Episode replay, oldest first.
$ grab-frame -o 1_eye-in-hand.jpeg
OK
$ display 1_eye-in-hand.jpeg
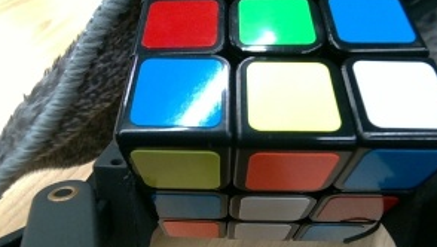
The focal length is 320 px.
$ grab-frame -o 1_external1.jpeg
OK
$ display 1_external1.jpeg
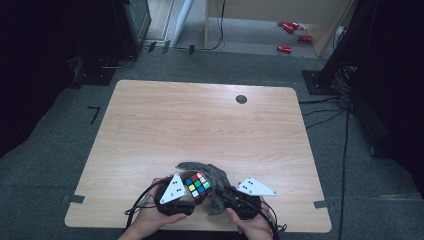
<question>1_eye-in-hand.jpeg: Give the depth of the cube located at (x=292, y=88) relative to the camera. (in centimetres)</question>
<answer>Roughly 5.2 centimetres.</answer>
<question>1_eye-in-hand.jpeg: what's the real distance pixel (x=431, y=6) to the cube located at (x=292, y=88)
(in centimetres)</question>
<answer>Just about 8.6 centimetres.</answer>
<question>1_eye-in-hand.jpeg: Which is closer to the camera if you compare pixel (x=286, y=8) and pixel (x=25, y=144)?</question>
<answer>Pixel (x=286, y=8), I think.</answer>
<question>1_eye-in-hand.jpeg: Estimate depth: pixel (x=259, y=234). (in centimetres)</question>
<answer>8.7 centimetres or so.</answer>
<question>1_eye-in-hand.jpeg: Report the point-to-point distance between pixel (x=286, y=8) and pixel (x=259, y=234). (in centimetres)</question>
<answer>Best guess: 5.8 centimetres.</answer>
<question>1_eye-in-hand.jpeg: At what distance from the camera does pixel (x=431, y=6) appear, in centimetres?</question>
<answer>10.5 centimetres.</answer>
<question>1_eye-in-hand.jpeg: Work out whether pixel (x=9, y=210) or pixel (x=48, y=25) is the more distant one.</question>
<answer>Pixel (x=48, y=25), by depth.</answer>
